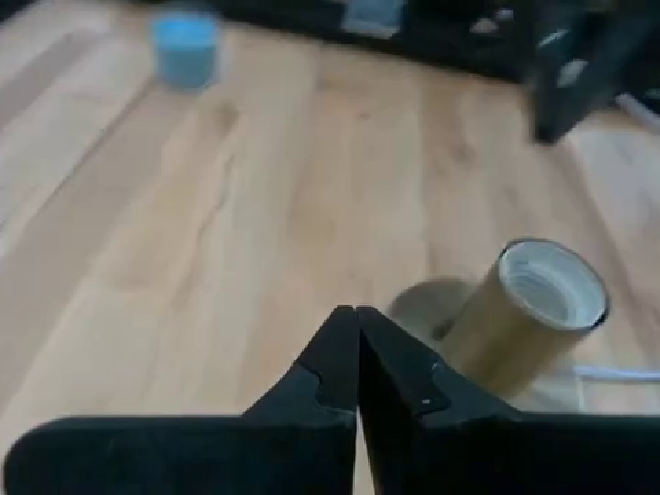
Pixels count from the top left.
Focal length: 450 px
For this photo, is the spot at pixel 311,139 or the spot at pixel 305,79 closer to the camera? Answer in a sentence.
That would be the spot at pixel 311,139.
From the camera's viewpoint, is the spot at pixel 380,235 closer in than the spot at pixel 47,242? (yes/no)
No
In this photo, does the spot at pixel 307,392 lie less than 10 centimetres from the point the shot was taken from? (yes/no)
Yes
Which has the larger depth value, the spot at pixel 509,250 or the spot at pixel 29,272? Answer in a sentence.
That would be the spot at pixel 29,272.
I'd like to know the distance between the spot at pixel 311,139 and the spot at pixel 509,250. Give it in centimetres. Tell me briefly.
Roughly 19.2 centimetres in a straight line.
